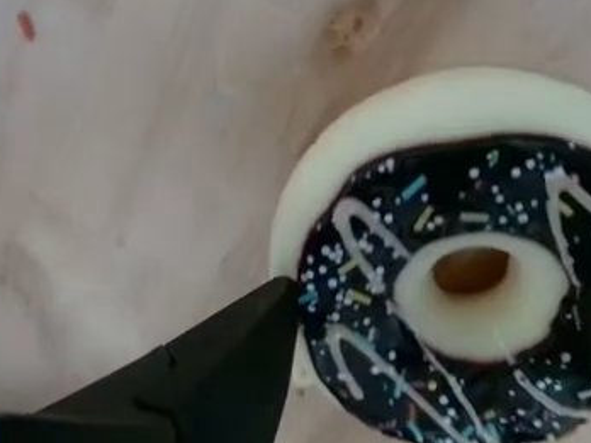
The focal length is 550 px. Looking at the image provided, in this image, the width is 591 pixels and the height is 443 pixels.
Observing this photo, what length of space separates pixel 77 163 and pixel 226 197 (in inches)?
1.44

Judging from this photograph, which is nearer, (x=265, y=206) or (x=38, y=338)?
(x=265, y=206)

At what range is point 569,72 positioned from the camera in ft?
0.34

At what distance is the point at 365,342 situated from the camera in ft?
0.35

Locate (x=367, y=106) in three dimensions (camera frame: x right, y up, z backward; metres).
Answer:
(0.013, 0.021, -0.098)

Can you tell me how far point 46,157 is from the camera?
141mm

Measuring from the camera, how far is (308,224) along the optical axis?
0.10 m

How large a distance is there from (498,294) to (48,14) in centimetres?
11.0

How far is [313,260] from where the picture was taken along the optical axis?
0.337ft

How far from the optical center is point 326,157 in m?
0.10

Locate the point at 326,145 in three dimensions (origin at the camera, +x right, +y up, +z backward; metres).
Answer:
(0.006, 0.014, -0.101)

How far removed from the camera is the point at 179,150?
133mm

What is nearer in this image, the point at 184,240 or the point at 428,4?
the point at 428,4

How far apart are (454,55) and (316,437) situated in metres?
0.12

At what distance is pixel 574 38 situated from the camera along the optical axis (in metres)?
0.10

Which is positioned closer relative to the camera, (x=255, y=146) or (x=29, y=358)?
(x=255, y=146)

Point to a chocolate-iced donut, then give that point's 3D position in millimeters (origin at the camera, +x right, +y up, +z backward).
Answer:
(476, 287), at (37, -14, -108)

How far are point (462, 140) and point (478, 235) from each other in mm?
17
